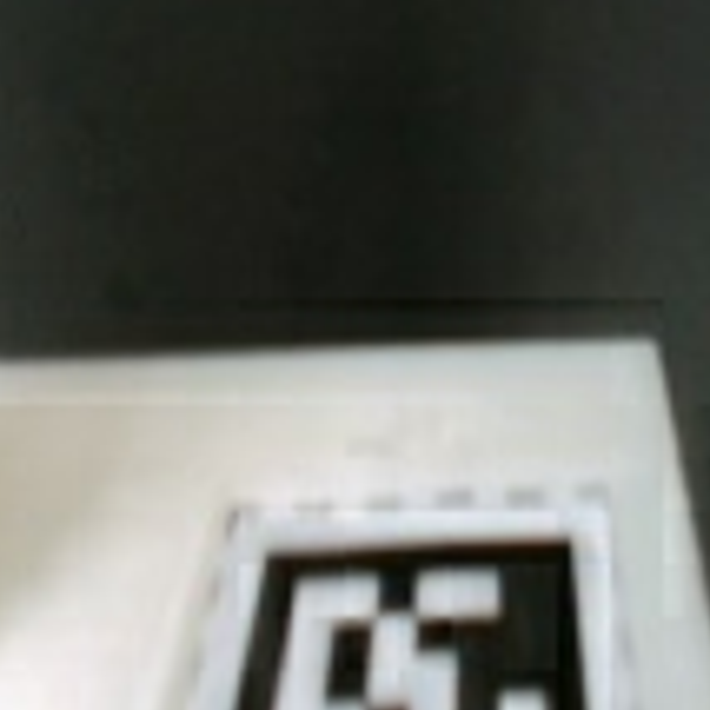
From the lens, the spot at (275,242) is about 13 cm away.
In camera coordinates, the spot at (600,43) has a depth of 12 cm.
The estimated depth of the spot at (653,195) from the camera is 12 cm.
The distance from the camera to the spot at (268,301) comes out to 13 cm.
